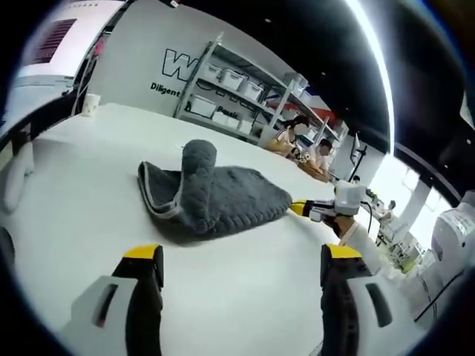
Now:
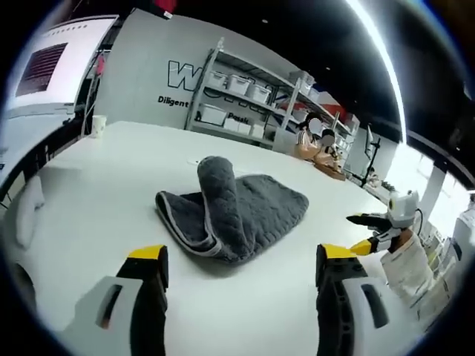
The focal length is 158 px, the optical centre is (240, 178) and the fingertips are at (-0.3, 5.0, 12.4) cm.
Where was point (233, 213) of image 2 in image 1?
[201, 188]
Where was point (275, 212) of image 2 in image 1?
[251, 201]
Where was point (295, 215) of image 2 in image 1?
[272, 208]
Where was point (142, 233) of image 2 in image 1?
[121, 200]
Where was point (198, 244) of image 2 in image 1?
[160, 207]
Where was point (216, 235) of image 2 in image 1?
[180, 204]
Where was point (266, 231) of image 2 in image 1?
[234, 214]
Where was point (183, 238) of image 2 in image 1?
[151, 202]
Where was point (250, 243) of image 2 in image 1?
[212, 219]
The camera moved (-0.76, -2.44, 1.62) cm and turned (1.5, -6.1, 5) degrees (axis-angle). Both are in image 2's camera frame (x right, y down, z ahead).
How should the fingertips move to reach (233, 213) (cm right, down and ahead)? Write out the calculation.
Same point in image 1: (201, 188)
Lens distortion: small
Corrected for the turn = (201, 188) rotated by (-1.5, 6.1, -5) degrees = (220, 194)
Parallax in y = 194 − 213 = -19 px
Pixels from centre = 194 − 178 = 16 px
Depth = (focal length × move down − pixels from centre × move ahead) / parallax = (158 × (-2.44) − 16 × 1.62) / (-19) = (-385.52 − 25.92) / (-19) = -411.44 / (-19) = 21.7 cm
Right of the camera ≈ -1.0 cm
Down from the camera ≈ 5.0 cm
Offset = (right, down, depth) − fingertips = (-1.0, 5.0, 21.7) − (-0.3, 5.0, 12.4) = (-0.7, 0.0, 9.3) cm
Between the fingers? no
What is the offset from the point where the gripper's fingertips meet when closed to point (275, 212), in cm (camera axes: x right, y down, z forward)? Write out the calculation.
Same point in image 1: (251, 201)
Lens distortion: too large to triangulate
Estimated depth ≈ 30.4 cm
Right of the camera ≈ 7.0 cm
Down from the camera ≈ 6.8 cm
Offset = (right, down, depth) − fingertips = (7.0, 6.8, 30.4) − (-0.3, 5.0, 12.4) = (7.3, 1.8, 18.0) cm
Between the fingers? no
